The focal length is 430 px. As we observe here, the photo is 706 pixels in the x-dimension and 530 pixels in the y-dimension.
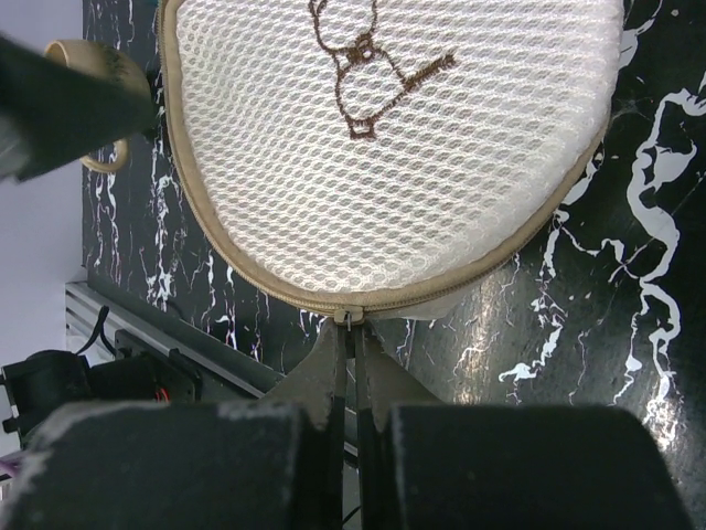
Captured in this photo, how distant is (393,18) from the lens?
0.401ft

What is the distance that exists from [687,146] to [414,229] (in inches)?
6.33

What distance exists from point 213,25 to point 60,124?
89mm

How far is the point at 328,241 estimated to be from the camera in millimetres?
131

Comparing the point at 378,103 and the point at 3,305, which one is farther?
the point at 3,305

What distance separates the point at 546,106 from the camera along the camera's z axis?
4.40 inches

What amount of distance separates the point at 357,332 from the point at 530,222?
5.8cm

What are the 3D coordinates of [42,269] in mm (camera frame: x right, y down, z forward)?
(-500, 0, 678)

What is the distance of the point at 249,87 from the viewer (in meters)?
0.14

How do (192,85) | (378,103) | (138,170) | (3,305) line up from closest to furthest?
(378,103), (192,85), (138,170), (3,305)

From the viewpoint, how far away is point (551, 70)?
111 mm

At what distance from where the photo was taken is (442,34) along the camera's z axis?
0.384 feet

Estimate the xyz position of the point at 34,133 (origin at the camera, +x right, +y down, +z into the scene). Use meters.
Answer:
(-0.139, -0.059, 0.184)

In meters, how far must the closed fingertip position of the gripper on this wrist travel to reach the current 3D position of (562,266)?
0.14

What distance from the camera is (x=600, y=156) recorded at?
21.8 cm

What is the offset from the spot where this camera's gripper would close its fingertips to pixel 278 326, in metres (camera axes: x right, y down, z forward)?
(-0.068, 0.031, 0.235)

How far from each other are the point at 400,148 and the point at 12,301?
0.77 m

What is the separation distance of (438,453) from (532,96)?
0.353 feet

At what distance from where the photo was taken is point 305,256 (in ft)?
0.44

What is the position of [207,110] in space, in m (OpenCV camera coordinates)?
(-0.053, -0.057, 0.153)

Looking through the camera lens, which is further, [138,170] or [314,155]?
[138,170]

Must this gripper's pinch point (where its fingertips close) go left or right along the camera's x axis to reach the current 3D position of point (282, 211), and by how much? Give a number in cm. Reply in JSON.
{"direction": "left", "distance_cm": 2.2}

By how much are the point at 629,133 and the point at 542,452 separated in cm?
22.8

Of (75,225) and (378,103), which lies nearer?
(378,103)

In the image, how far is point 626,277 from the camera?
215 mm

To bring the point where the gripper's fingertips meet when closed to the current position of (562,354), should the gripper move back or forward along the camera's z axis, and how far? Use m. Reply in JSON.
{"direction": "forward", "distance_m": 0.088}

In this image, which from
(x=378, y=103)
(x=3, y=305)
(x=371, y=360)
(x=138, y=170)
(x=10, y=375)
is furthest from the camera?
(x=3, y=305)
